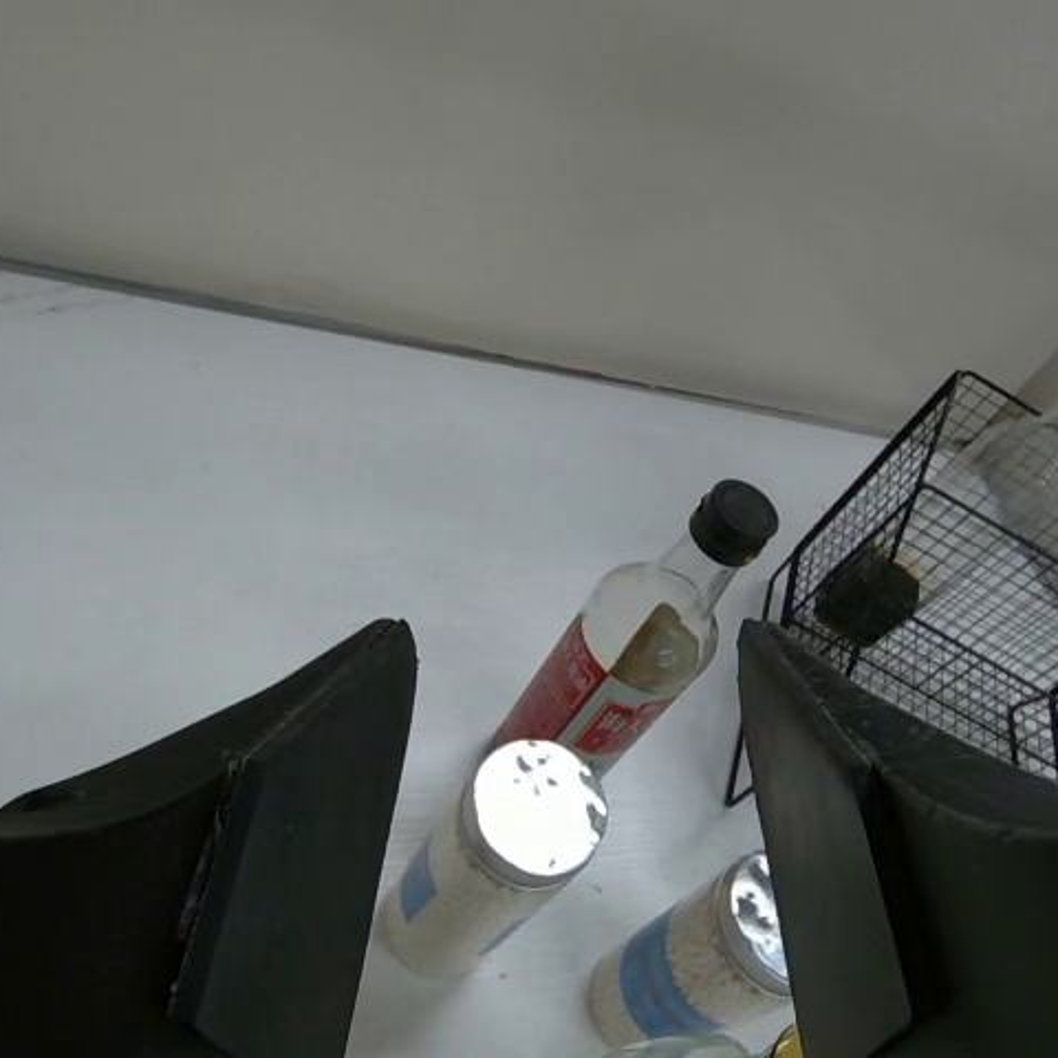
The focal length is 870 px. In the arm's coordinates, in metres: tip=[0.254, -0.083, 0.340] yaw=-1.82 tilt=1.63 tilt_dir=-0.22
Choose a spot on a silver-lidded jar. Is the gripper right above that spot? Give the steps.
Silver-lidded jar: pixel (525, 827)
Where the gripper would land: (293, 1053)
Gap right in the picture ~ 0.054 m
Gap up in the picture ~ 0.054 m
Picture right, in the arm's axes = (cos(yaw), sin(yaw)) = (cos(-1.82), sin(-1.82)) = (-0.247, -0.969)
Picture up, in the arm's axes = (-sin(yaw), cos(yaw)) = (0.969, -0.247)
Move = gap right * picture right + gap up * picture up = 0.054 * (-0.247, -0.969) + 0.054 * (0.969, -0.247) = (0.039, -0.066) m
Target = tip + move = (0.254, -0.083) + (0.039, -0.066) = (0.293, -0.149) m
Length of the move = sqrt(0.039**2 + (-0.066)**2) = 0.077 m
Lined up (within 0.02 m)? 0.077 >= 0.02, so no
